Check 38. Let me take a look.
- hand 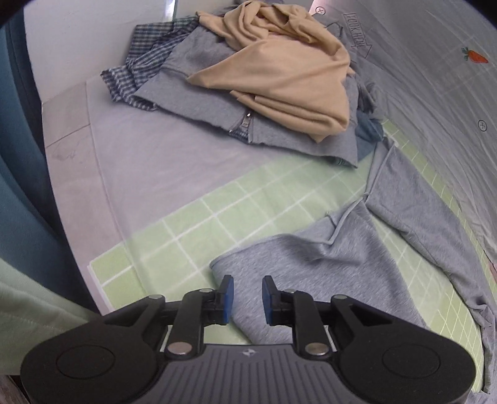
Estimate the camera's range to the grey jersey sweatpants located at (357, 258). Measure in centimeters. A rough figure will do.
24 centimeters.

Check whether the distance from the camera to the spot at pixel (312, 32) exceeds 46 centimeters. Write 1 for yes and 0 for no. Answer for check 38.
0

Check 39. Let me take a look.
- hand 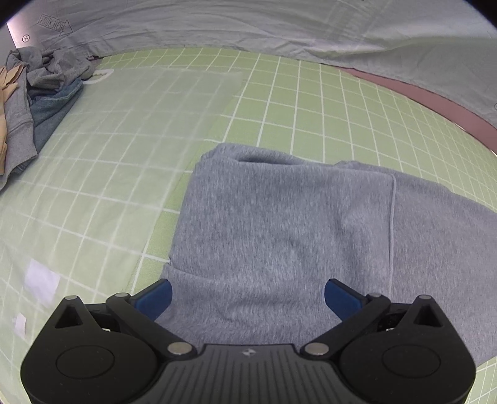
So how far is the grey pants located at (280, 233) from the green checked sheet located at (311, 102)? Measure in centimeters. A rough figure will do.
23 centimeters.

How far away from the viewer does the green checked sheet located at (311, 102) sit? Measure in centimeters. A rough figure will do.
29 centimeters.

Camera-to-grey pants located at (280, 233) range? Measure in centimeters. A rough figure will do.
18 centimeters.

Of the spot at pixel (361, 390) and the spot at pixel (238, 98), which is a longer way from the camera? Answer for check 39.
The spot at pixel (238, 98).

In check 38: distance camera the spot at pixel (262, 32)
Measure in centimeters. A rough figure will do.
29 centimeters.

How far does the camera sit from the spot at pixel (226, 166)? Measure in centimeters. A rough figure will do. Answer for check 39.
18 centimeters.

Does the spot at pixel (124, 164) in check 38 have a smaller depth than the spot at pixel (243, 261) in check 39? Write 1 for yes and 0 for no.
0

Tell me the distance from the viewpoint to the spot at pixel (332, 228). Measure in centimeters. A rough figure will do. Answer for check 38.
25 centimeters.

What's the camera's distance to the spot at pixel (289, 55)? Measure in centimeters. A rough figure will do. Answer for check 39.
35 centimeters.

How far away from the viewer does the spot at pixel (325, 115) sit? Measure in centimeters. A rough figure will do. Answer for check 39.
28 centimeters.

